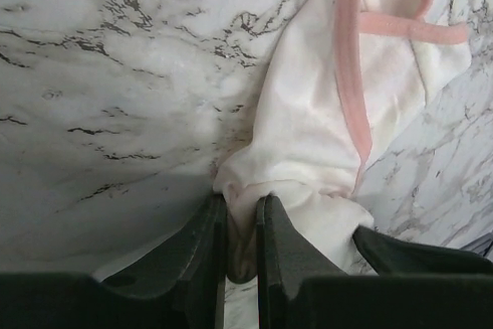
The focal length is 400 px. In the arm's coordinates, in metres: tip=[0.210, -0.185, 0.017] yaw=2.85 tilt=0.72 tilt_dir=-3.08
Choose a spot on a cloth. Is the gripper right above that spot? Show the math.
Cloth: pixel (359, 61)
Where the gripper would land: (243, 204)
Gap right in the image ≈ 0.060 m
Gap up in the image ≈ 0.040 m
Image right, in the arm's axes = (cos(yaw), sin(yaw)) = (cos(2.85), sin(2.85)) = (-0.958, 0.287)
Image up, in the arm's axes = (-sin(yaw), cos(yaw)) = (-0.287, -0.958)
Move = gap right * image right + gap up * image up = 0.060 * (-0.958, 0.287) + 0.040 * (-0.287, -0.958) = (-0.069, -0.021) m
Target = tip + move = (0.210, -0.185) + (-0.069, -0.021) = (0.141, -0.206) m
Length of the move = sqrt((-0.069)^2 + (-0.021)^2) = 0.072 m
Lined up (within 0.02 m)? 0.072 >= 0.02, so no
